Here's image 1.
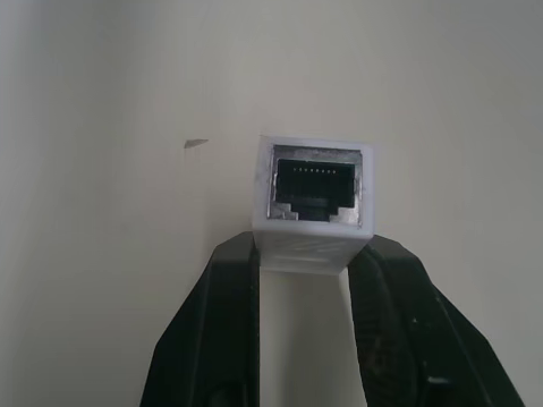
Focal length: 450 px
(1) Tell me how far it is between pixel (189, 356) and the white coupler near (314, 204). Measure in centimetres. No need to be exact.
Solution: Roughly 4 cm in a straight line.
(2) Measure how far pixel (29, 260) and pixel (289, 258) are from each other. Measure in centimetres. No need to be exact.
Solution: It comes to 7 cm.
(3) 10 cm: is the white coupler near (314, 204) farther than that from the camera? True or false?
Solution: false
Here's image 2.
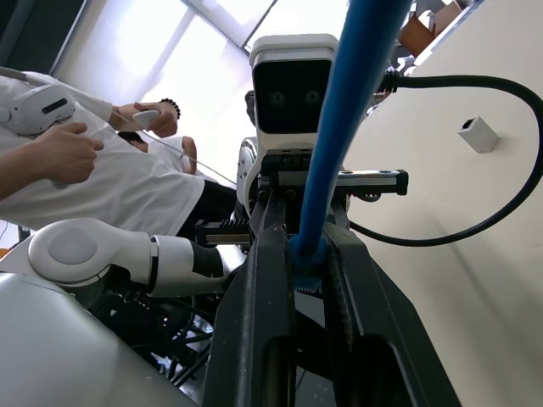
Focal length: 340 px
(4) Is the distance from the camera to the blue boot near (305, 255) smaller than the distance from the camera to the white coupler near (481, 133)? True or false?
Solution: true
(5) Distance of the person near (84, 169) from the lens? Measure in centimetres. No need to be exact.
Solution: Roughly 69 cm from the viewpoint.
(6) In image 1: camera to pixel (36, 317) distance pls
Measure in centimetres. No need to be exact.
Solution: The depth is 11 cm.
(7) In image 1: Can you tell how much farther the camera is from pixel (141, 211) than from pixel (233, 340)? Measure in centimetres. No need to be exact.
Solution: By about 6 cm.
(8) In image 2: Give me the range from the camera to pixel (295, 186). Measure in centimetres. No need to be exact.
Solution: Estimated at 16 cm.
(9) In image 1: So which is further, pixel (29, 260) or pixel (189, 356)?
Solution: Pixel (29, 260), by depth.
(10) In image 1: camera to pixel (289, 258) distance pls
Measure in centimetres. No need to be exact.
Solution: Approximately 10 cm.
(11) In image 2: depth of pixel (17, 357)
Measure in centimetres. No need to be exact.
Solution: It's about 22 cm away.
